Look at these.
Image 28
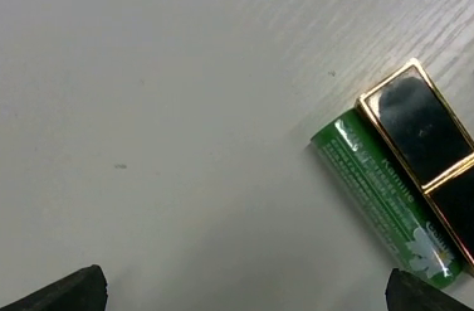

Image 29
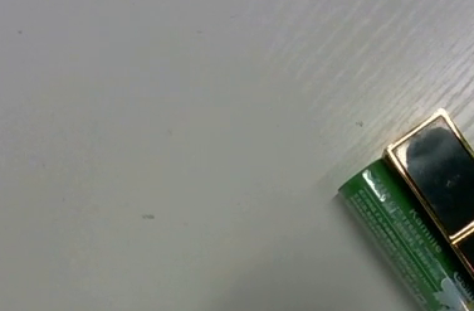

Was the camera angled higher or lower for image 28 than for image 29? lower
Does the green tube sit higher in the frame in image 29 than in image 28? no
